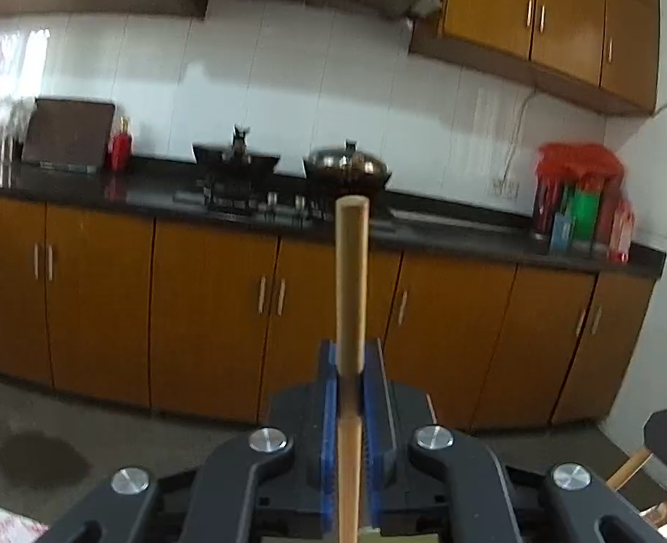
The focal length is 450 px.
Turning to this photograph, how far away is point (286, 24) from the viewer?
1622 mm

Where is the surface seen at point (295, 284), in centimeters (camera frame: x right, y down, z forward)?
(-11.3, 4.0, 132.8)

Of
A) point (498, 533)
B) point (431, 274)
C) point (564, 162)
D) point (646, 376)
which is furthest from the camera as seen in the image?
point (564, 162)

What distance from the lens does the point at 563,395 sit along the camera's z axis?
1.59 metres

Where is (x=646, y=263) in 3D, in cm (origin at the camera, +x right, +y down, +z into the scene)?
(132.2, -1.6, 154.7)

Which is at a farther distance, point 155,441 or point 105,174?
point 105,174

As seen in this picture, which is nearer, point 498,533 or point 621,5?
point 498,533

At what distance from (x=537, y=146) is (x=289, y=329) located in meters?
1.44

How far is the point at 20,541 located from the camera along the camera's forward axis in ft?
0.89

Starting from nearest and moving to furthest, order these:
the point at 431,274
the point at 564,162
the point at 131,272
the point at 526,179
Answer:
the point at 131,272, the point at 431,274, the point at 564,162, the point at 526,179

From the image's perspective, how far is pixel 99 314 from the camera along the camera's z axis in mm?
1271

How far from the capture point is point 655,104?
1.52 metres

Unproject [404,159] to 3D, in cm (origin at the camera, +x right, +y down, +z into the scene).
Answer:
(29.9, -47.3, 183.0)

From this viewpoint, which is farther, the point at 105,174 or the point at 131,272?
the point at 105,174

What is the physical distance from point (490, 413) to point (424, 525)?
66.16 inches

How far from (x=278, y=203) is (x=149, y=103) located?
0.78m

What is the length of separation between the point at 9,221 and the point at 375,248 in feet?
3.90

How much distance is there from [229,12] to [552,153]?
155.0 cm

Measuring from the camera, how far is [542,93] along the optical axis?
1824mm

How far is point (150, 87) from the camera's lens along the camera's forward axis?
161.9cm

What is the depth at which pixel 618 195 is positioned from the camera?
1692 mm

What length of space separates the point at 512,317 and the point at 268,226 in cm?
87.8

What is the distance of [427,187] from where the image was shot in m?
1.87
